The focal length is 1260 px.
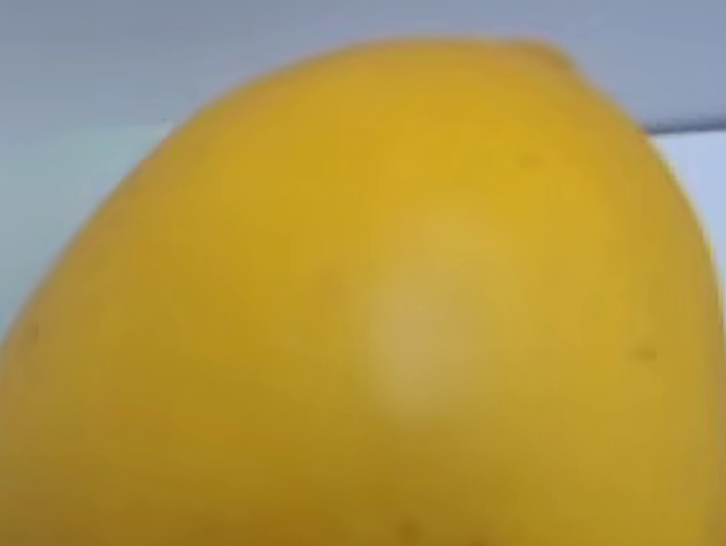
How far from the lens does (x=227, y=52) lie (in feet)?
0.933

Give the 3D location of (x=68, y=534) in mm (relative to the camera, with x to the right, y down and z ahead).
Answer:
(-19, 17, 80)

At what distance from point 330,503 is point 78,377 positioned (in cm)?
2.0

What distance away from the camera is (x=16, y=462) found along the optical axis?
0.084 meters

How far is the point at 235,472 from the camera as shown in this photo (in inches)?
3.03

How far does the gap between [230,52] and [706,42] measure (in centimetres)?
12.8

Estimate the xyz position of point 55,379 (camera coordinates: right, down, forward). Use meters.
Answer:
(-0.021, 0.007, 0.085)

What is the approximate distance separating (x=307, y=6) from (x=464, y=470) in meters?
0.211

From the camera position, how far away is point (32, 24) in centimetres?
25.6

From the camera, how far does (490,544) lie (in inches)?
3.03

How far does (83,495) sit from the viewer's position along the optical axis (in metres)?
0.080

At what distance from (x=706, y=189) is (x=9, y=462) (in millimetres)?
320

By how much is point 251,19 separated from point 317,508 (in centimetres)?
21.1

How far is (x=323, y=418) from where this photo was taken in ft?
0.253

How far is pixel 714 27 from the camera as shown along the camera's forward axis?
325 millimetres

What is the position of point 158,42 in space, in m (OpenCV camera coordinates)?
(-0.045, -0.050, 0.273)

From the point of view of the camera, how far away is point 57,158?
0.272 m

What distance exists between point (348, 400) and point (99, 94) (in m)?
0.222
